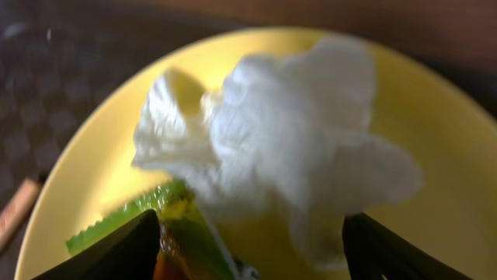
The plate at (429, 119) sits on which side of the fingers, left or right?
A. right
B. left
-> A
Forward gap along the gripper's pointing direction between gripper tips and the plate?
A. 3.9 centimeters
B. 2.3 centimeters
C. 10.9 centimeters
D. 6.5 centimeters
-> B
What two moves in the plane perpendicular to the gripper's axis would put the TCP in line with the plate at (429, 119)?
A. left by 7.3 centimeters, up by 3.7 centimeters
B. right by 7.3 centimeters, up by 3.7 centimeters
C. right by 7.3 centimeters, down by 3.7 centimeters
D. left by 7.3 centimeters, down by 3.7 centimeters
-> B
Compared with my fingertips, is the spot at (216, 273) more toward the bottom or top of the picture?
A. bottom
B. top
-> A
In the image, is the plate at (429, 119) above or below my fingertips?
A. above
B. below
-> A
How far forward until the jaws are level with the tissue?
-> 1.3 centimeters.
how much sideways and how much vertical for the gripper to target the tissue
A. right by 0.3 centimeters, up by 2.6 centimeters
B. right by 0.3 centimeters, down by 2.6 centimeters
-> A
